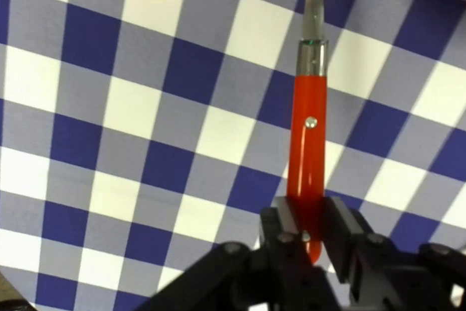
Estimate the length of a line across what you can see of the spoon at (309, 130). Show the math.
True span ≈ 1.5 cm
Edge pixels: (290, 129), (326, 131)
Apparent span = √((326 − 290)² + (131 − 129)²) = 36 px
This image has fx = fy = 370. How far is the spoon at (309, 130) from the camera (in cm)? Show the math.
Distance = focal length × true span ÷ apparent span = 370 × 1.5 ÷ 36 = 15.4 cm
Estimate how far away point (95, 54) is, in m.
0.294
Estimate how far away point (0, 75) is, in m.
0.301
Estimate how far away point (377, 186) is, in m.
0.340
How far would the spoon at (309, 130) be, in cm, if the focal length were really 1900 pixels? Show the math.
Distance = focal length × true span ÷ apparent span = 1900 × 1.5 ÷ 36 = 79.2 cm
